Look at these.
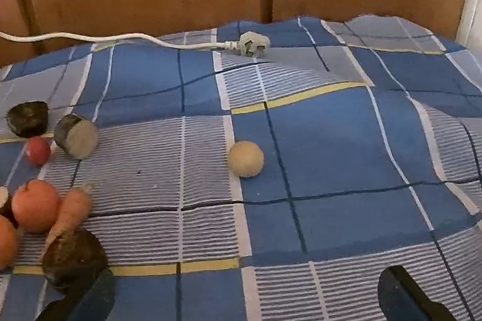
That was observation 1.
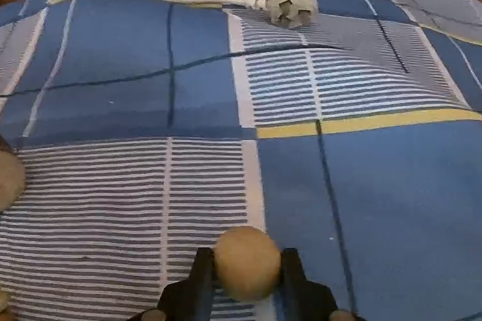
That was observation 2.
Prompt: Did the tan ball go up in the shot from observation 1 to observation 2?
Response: No.

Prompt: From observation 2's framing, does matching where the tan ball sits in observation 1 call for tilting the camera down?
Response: Yes.

